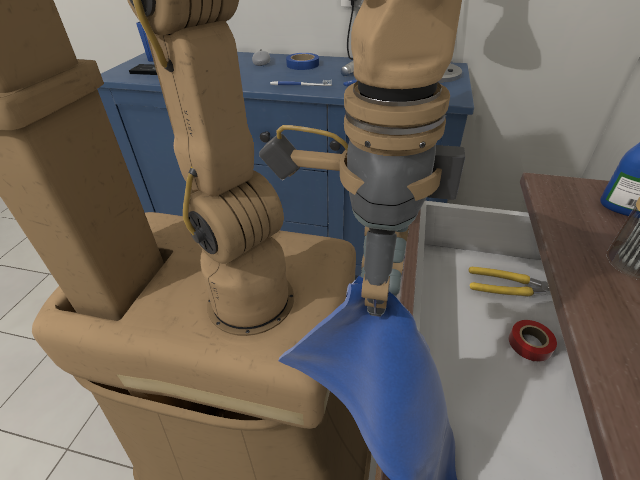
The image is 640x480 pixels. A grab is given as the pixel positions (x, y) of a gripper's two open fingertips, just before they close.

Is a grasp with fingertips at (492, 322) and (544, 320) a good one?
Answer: No

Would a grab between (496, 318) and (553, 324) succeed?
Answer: No

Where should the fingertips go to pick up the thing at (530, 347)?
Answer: [[503, 327], [559, 358]]

